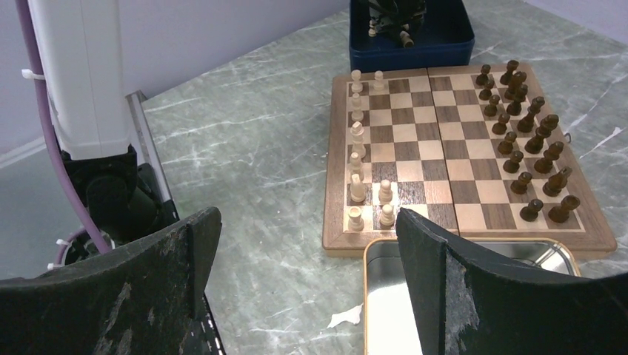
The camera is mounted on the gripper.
The approach depth from the fingertips to the board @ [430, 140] is about 0.22 metres.
To reach the board, the hand has to go right.
